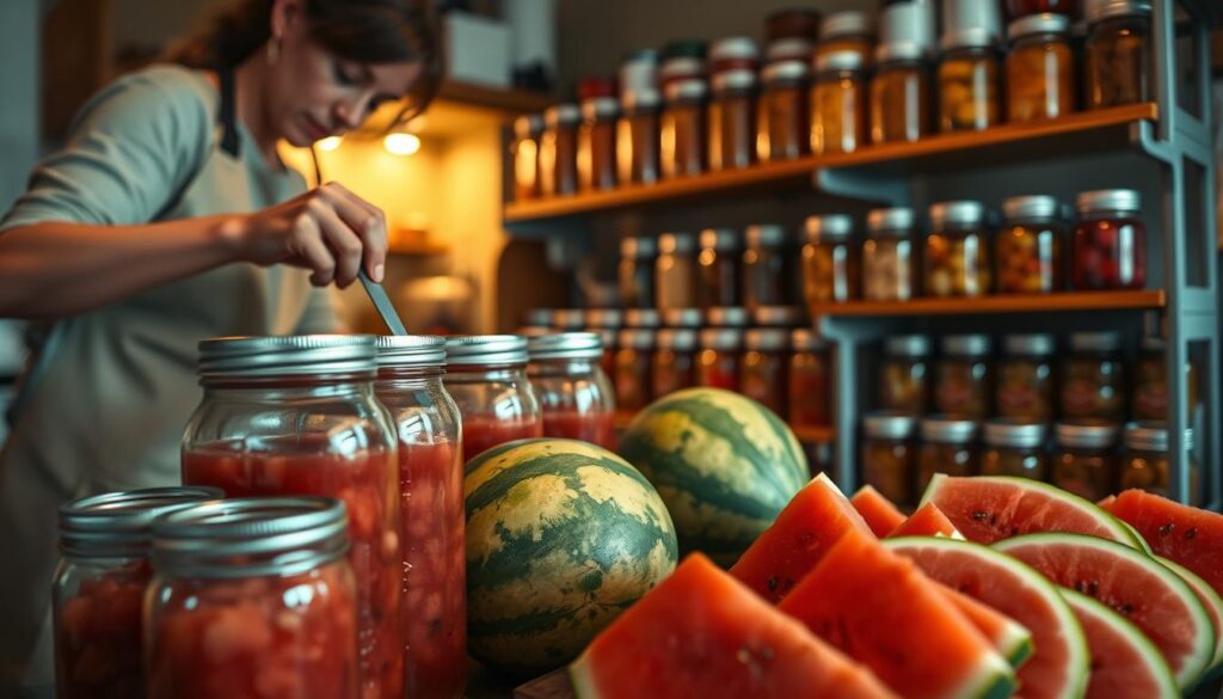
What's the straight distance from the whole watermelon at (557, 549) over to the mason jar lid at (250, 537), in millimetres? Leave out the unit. 264
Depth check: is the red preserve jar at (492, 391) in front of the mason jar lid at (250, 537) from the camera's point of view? no
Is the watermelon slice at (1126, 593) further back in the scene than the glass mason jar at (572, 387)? no
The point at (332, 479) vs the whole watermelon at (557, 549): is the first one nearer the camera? yes
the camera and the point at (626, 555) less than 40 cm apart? no
